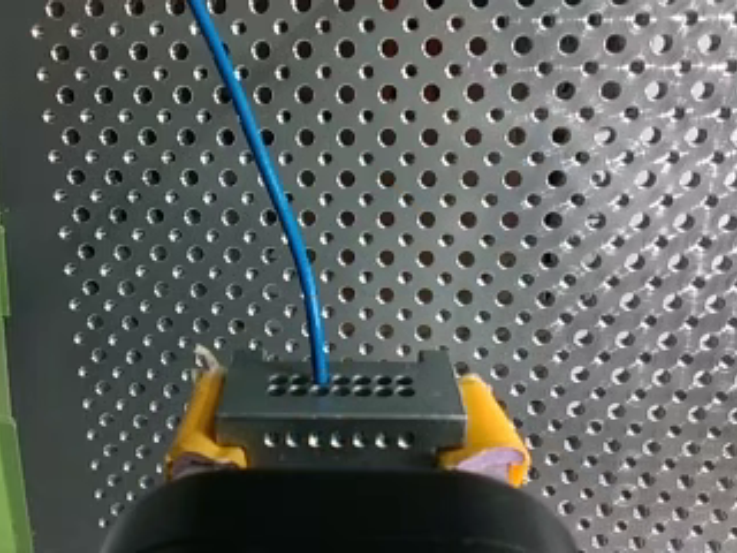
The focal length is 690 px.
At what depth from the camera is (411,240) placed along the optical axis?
35.3 cm

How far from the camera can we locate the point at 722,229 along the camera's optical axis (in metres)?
0.34

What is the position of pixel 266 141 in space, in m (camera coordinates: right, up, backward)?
(-0.051, 0.066, -0.341)

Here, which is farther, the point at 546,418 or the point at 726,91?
the point at 546,418

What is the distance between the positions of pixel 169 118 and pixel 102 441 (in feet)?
0.63

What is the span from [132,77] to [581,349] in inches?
10.32

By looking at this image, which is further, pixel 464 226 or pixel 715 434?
pixel 715 434

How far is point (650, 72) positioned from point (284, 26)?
16.7 centimetres

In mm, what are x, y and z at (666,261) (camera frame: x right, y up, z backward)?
(144, 7, -344)

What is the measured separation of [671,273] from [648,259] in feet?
0.04

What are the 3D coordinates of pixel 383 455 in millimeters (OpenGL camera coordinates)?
(3, -33, -126)

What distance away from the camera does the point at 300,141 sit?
342 millimetres

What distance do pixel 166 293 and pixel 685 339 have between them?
0.878 feet

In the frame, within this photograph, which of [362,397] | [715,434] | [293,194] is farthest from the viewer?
[715,434]

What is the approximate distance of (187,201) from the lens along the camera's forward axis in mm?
352

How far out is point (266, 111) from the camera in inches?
13.26

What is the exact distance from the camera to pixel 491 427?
0.13 metres

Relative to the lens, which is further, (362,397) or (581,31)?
(581,31)

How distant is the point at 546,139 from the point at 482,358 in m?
0.12

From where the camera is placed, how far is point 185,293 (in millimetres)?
367

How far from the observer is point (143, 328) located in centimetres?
37.5

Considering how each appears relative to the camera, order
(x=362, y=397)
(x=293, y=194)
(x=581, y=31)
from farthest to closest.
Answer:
(x=293, y=194) → (x=581, y=31) → (x=362, y=397)

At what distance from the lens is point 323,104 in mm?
334
